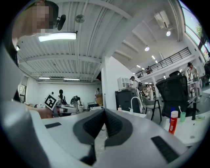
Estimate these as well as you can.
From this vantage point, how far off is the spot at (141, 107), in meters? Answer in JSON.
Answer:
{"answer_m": 1.198}
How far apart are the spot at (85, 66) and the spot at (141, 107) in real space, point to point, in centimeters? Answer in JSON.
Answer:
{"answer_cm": 315.9}
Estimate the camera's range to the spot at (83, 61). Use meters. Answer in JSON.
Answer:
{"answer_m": 2.272}
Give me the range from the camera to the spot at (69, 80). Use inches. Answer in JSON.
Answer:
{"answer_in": 157.7}
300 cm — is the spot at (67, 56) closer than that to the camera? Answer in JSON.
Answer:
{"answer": true}
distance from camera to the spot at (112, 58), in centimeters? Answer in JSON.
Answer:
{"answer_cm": 327.7}
